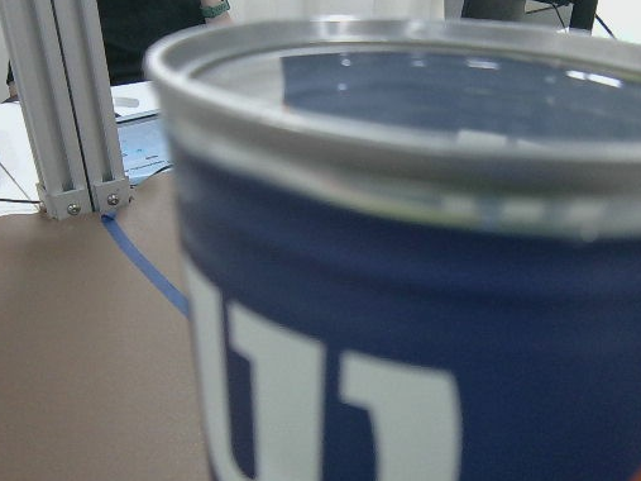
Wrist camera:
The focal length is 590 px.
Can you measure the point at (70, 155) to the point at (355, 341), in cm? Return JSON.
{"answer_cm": 40.4}
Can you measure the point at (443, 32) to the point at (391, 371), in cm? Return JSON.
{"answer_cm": 24.3}
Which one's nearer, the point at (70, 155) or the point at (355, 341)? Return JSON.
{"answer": "point at (355, 341)"}
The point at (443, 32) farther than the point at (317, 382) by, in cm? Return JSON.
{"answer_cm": 18.3}
